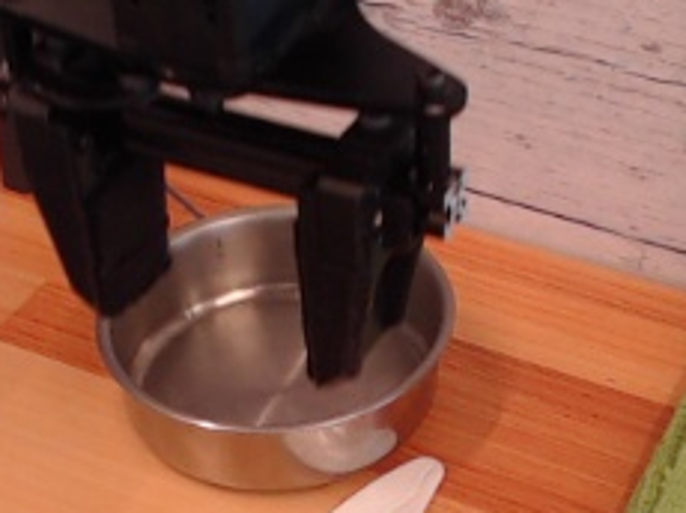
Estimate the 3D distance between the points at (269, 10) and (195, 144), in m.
0.035
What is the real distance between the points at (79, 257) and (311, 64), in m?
0.072
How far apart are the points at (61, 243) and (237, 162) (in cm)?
4.7
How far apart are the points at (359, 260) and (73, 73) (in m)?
0.070
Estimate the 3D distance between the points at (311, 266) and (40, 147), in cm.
6.1
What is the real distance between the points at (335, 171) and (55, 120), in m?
0.060
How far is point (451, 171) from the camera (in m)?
0.332
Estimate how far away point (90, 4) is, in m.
0.343
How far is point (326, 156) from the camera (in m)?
0.336
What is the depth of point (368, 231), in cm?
32.8
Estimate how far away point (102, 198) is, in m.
0.365
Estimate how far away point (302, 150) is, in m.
0.338
